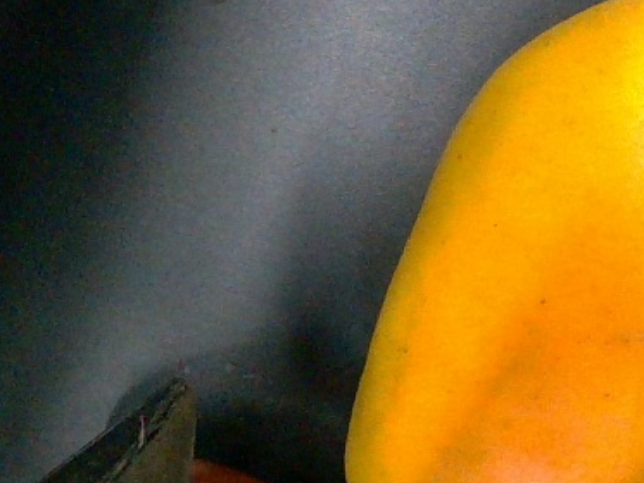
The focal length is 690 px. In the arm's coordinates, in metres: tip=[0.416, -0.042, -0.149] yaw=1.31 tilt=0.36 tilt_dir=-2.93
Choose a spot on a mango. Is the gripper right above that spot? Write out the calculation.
Mango: pixel (608, 282)
Going straight down, the gripper lands at: (474, 407)
Gap right in the picture ≈ 0.018 m
Gap up in the picture ≈ 0.020 m
Picture right, in the arm's axes = (cos(yaw), sin(yaw)) = (cos(1.31), sin(1.31)) = (0.258, 0.966)
Picture up, in the arm's axes = (-sin(yaw), cos(yaw)) = (-0.966, 0.258)
Move = gap right · picture right + gap up · picture up = 0.018 · (0.258, 0.966) + 0.020 · (-0.966, 0.258) = (-0.015, 0.023) m
Target = tip + move = (0.416, -0.042) + (-0.015, 0.023) = (0.401, -0.019) m
Distance to move = √((-0.015)² + 0.023²) = 0.027 m
Lined up (within 0.02 m)? 0.027 ≥ 0.02, so no
